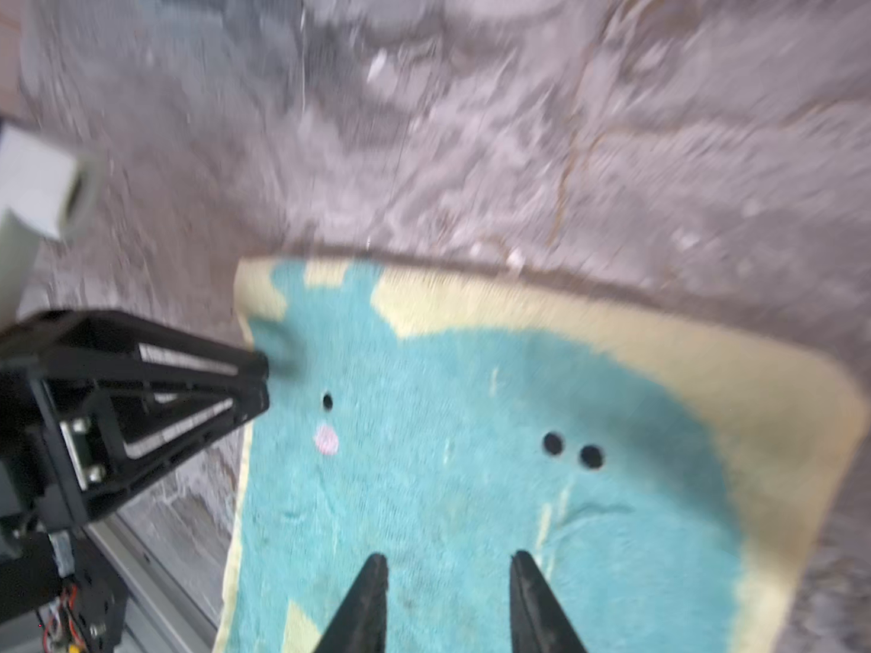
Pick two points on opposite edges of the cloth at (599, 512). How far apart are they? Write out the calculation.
True size ≈ 26.4 cm
Opposite edges: (239, 481), (816, 531)
Size in the image = √((816 - 239)² + (531 - 481)²) = 579 px
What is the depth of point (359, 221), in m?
0.198
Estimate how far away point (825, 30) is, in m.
0.114
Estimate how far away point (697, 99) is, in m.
0.130
